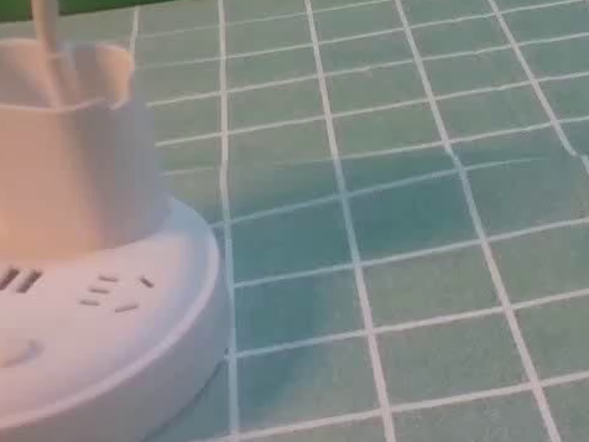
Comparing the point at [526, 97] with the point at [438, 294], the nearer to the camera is the point at [438, 294].
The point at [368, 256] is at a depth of 16.5 inches.
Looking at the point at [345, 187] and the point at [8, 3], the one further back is the point at [8, 3].
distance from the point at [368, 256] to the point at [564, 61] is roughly 6.5 inches
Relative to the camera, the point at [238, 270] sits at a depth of 16.7 inches.
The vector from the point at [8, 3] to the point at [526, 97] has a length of 12.2 inches.
